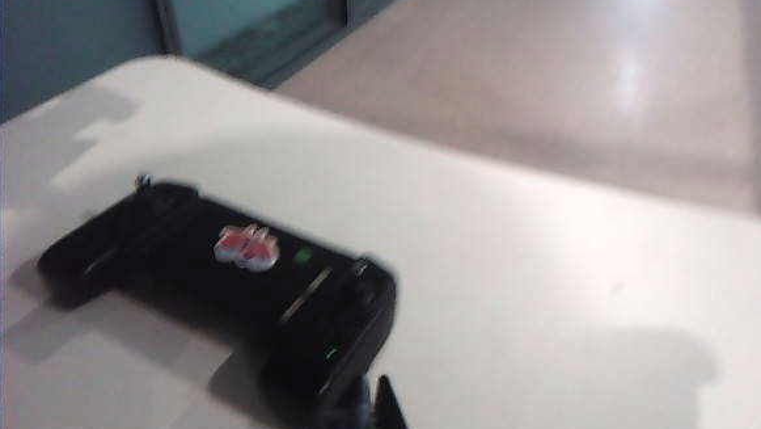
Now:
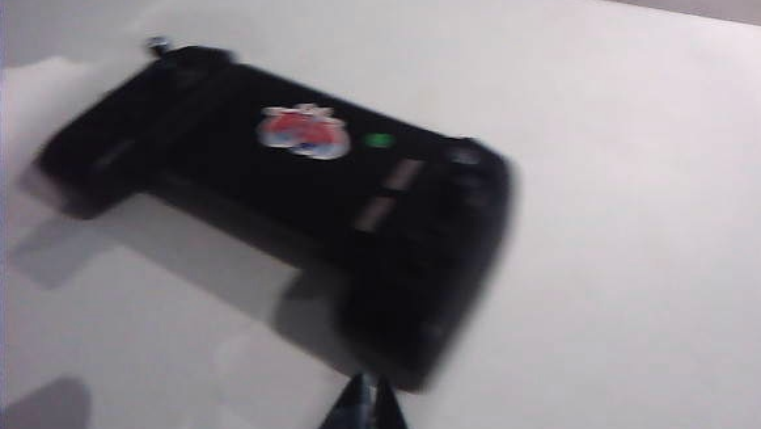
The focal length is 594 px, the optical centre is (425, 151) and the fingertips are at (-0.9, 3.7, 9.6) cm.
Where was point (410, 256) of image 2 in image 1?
[315, 337]
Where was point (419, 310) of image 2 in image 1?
[317, 377]
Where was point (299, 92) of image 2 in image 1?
[244, 219]
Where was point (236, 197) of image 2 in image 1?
[192, 293]
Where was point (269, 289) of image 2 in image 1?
[209, 363]
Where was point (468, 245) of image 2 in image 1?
[356, 332]
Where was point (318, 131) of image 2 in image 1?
[258, 247]
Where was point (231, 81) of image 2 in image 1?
[193, 209]
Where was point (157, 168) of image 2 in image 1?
[131, 271]
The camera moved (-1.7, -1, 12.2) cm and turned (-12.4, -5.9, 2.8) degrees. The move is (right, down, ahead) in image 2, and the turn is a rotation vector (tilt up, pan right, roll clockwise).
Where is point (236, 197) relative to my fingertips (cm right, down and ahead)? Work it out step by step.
In image 1: (192, 293)
Lens distortion: small
Corrected for the turn = (192, 293) rotated by (12.4, 5.9, -2.8) degrees = (269, 168)
Parallax in x = 269 - 236 = 33 px
Pixels from centre = 269 - 425 = -156 px
Depth = (focal length · move right - pixels from centre · move ahead) / parallax = (594 · (-1.7) - (-156) · 12.2) / 33 = (-1009.8 - (-1903.2)) / 33 = 893.4 / 33 = 27.1 cm
Right of the camera = (x - centre x) · depth / focal length = (236 - 425) · 27.1 / 594 = -8.6 cm
Down from the camera = (y - centre y) · depth / focal length = (197 - 151) · 27.1 / 594 = 2.1 cm
From the fingertips = (right, down, depth) - fingertips = (-8.6, 2.1, 27.1) - (-0.9, 3.7, 9.6) = (-7.7, -1.6, 17.5) cm
Between the fingers? no
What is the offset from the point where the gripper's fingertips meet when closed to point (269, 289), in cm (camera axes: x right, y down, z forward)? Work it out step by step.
In image 1: (209, 363)
Lens distortion: small
Corrected for the turn = (209, 363) rotated by (12.4, 5.9, -2.8) degrees = (292, 230)
Parallax in y = 230 - 289 = -59 px
Pixels from centre = 230 - 151 = 79 px
Depth = (focal length · move down - pixels from centre · move ahead) / parallax = (594 · (-1) - 79 · 12.2) / (-59) = (-594 - 963.8) / (-59) = -1557.8 / (-59) = 26.4 cm
Right of the camera = (x - centre x) · depth / focal length = (269 - 425) · 26.4 / 594 = -6.9 cm
Down from the camera = (y - centre y) · depth / focal length = (289 - 151) · 26.4 / 594 = 6.1 cm
From the fingertips = (right, down, depth) - fingertips = (-6.9, 6.1, 26.4) - (-0.9, 3.7, 9.6) = (-6.0, 2.4, 16.8) cm
Between the fingers? no
